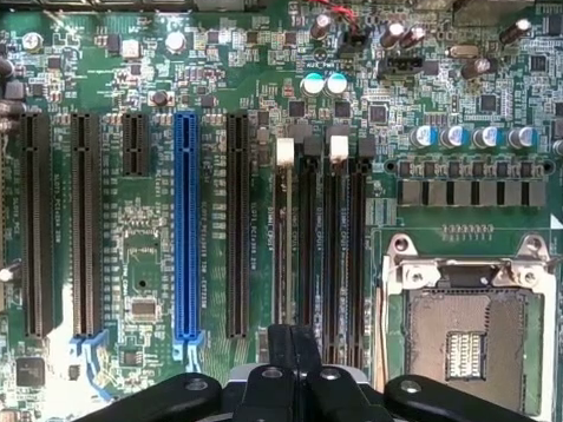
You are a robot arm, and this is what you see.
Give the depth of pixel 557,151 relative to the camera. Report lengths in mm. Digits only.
198

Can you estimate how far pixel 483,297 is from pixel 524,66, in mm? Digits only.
98

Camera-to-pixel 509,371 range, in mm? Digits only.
202

